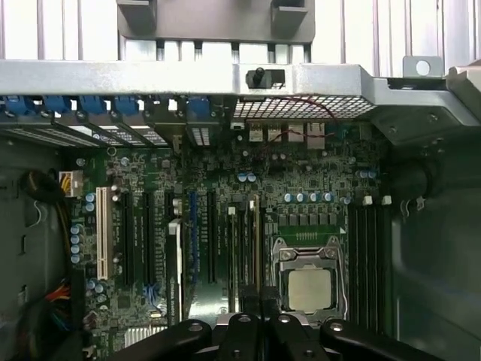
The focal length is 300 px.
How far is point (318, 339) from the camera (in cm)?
10.3
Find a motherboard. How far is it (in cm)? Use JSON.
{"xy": [184, 227], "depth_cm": 22.4}
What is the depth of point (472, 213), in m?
0.21
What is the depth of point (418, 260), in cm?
27.5
